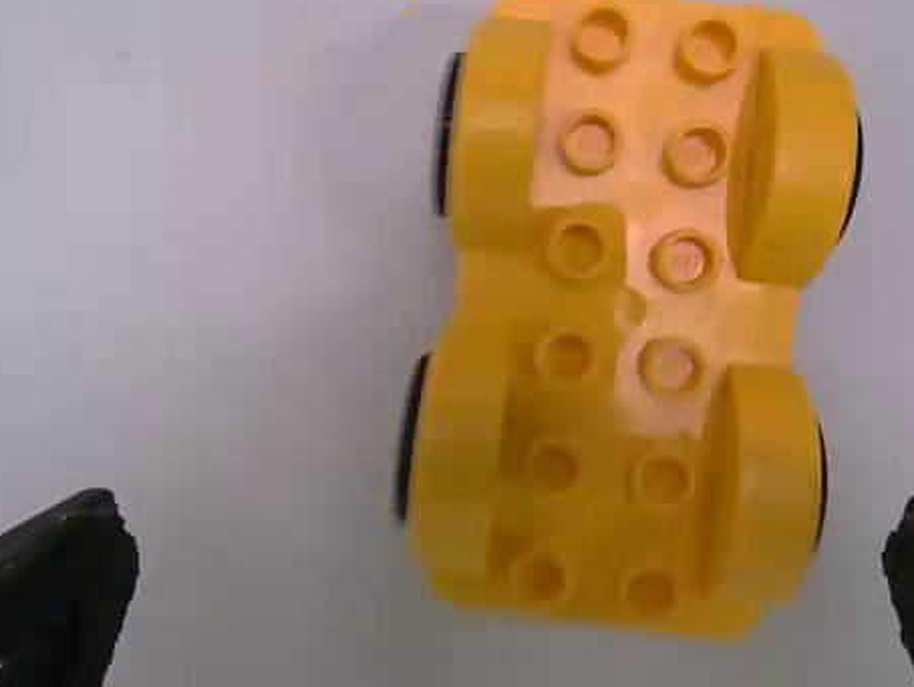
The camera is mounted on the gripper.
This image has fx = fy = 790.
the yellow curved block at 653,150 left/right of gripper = right
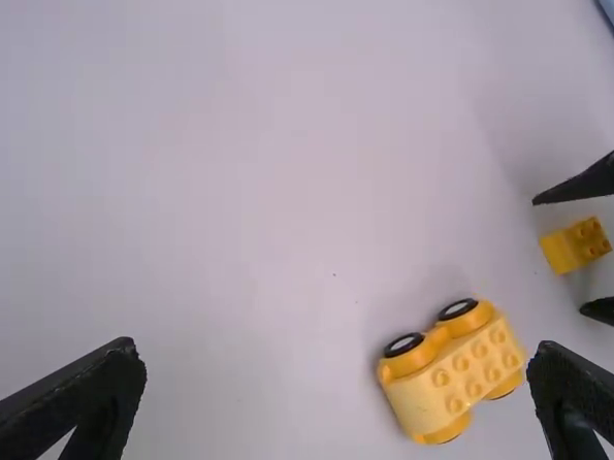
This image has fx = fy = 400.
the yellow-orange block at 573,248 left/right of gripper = right
